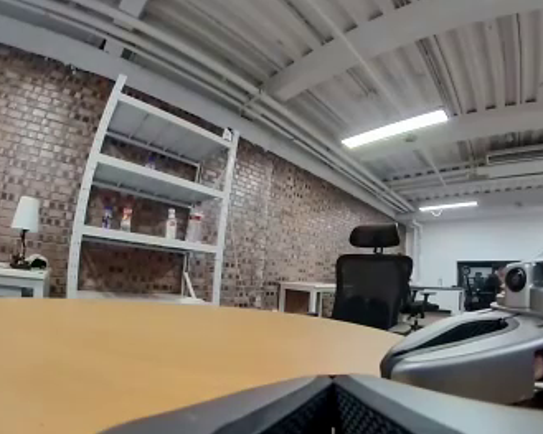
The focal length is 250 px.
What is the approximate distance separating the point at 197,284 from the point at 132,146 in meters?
1.386

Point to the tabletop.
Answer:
[25, 363]

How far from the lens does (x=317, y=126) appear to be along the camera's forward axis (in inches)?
136.61

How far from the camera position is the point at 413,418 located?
0.175 ft

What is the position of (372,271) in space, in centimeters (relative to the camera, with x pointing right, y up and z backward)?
(60.5, -32.7, -139.3)

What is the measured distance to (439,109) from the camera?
189.7cm

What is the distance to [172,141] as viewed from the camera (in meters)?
2.088

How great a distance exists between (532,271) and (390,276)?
1.341 meters

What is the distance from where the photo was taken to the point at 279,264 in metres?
3.211

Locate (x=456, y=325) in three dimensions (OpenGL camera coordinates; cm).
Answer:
(11.1, -6.6, -11.6)

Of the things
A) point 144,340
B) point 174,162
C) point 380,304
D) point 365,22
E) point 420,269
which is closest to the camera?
point 144,340

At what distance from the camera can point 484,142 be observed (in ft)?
9.544

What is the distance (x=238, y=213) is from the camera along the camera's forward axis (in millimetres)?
2843

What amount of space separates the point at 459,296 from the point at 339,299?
4.106 m

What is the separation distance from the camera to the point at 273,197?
3.240m

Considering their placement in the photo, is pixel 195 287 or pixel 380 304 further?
pixel 195 287

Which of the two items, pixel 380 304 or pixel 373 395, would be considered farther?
pixel 380 304

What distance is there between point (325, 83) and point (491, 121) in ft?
6.638
